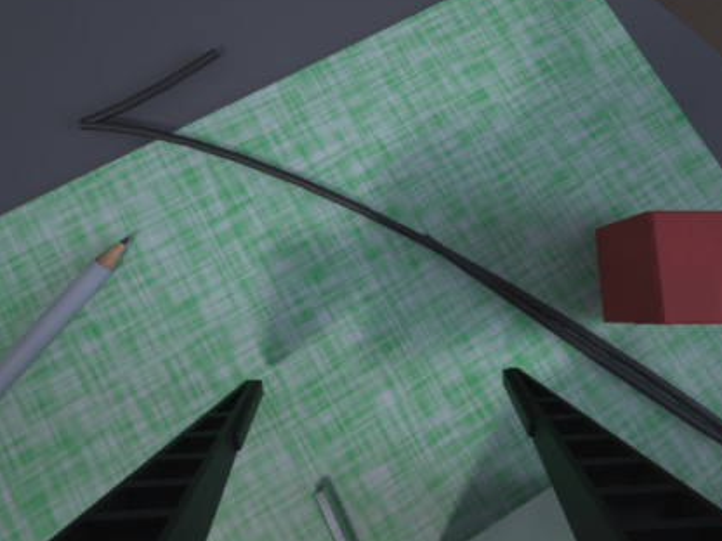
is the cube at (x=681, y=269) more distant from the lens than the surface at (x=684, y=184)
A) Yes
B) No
B
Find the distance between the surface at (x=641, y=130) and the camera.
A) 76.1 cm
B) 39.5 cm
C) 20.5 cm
C
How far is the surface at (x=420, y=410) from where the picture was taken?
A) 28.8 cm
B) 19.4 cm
B
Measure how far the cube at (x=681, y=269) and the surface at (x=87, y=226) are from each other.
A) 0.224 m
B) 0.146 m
A
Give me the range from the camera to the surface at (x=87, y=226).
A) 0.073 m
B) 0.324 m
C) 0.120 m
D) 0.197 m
D
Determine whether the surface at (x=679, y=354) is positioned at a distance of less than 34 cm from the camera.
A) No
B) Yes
B
